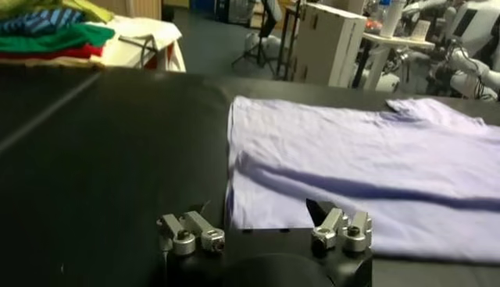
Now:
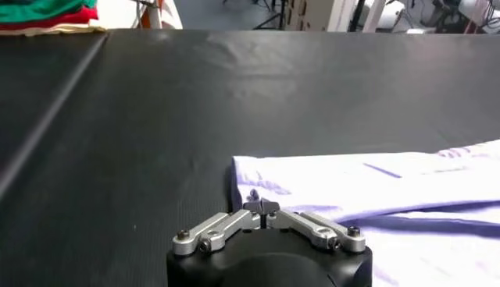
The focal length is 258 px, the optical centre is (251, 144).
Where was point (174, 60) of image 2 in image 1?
[166, 97]
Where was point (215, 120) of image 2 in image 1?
[195, 155]
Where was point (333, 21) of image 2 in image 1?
[332, 82]
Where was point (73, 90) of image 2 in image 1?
[52, 115]
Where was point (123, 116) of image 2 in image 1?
[96, 143]
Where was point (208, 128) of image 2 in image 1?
[185, 162]
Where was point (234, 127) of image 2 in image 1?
[215, 163]
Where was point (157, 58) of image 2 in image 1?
[149, 94]
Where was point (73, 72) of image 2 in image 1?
[59, 100]
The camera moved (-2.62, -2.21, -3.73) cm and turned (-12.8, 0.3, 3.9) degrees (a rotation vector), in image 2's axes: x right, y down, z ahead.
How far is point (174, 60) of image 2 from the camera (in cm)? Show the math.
In image 1: (166, 97)
Lens distortion: small
Corrected for the turn = (166, 97) rotated by (12.8, -0.3, -3.9) degrees = (153, 40)
Disparity in x = 153 - 174 = -21 px
Pixels from centre = 153 - 251 = -98 px
Depth = (focal length * move right - pixels from centre * move ahead) / disparity = (258 * (-2.62) - (-98) * (-3.73)) / (-21) = (-675.96 - 365.54) / (-21) = -1041.5 / (-21) = 49.6 cm
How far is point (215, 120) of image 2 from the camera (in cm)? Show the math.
In image 1: (195, 155)
Lens distortion: small
Corrected for the turn = (195, 155) rotated by (12.8, -0.3, -3.9) degrees = (192, 101)
Disparity in x = 192 - 215 = -23 px
Pixels from centre = 192 - 251 = -59 px
Depth = (focal length * move right - pixels from centre * move ahead) / disparity = (258 * (-2.62) - (-59) * (-3.73)) / (-23) = (-675.96 - 220.07) / (-23) = -896.03 / (-23) = 39.0 cm
